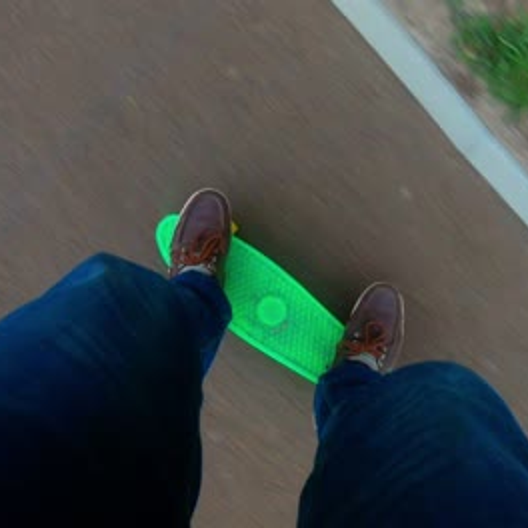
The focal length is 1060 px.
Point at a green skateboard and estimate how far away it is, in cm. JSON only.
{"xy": [271, 309], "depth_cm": 258.3}
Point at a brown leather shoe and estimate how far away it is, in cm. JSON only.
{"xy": [203, 235], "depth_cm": 249.3}
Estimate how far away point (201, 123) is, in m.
2.531
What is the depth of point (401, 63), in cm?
252.2
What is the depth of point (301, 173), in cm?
255.5
